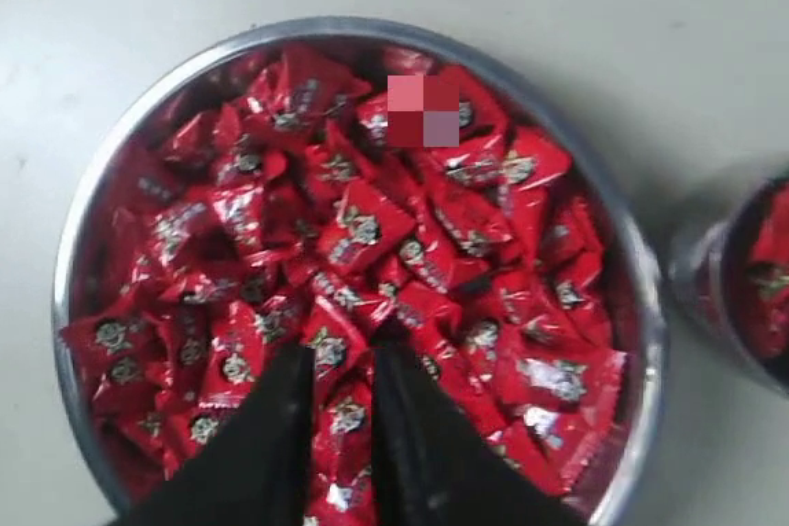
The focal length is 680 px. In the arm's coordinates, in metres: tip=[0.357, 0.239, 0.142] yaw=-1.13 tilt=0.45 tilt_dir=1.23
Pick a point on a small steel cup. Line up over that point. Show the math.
Small steel cup: pixel (720, 217)
Going straight down, the gripper lands at: (462, 280)
Error right in the picture ~ 0.076 m
Error up in the picture ~ 0.029 m
Picture right, in the arm's axes = (cos(yaw), sin(yaw)) = (cos(-1.13), sin(-1.13)) = (0.427, -0.904)
Picture up, in the arm's axes = (-sin(yaw), cos(yaw)) = (0.904, 0.427)
Move = error right * picture right + error up * picture up = 0.076 * (0.427, -0.904) + 0.029 * (0.904, 0.427) = (0.059, -0.056) m
Goal = tip + move = (0.357, 0.239) + (0.059, -0.056) = (0.416, 0.183) m
Length of the move = sqrt(0.059**2 + (-0.056)**2) = 0.081 m
Lined up before the move (within 0.02 m)? 0.081 >= 0.02, so no
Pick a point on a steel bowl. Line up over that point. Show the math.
Steel bowl: pixel (601, 496)
Going straight down, the gripper lands at: (462, 280)
Error right in the picture ~ 0.050 m
Error up in the picture ~ -0.067 m
Picture right, in the arm's axes = (cos(yaw), sin(yaw)) = (cos(-1.13), sin(-1.13)) = (0.427, -0.904)
Picture up, in the arm's axes = (-sin(yaw), cos(yaw)) = (0.904, 0.427)
Move = error right * picture right + error up * picture up = 0.050 * (0.427, -0.904) + (-0.067) * (0.904, 0.427) = (-0.039, -0.074) m
Goal = tip + move = (0.357, 0.239) + (-0.039, -0.074) = (0.318, 0.165) m
Length of the move = sqrt((-0.039)**2 + (-0.074)**2) = 0.084 m
Lined up before the move (within 0.02 m)? 0.084 >= 0.02, so no
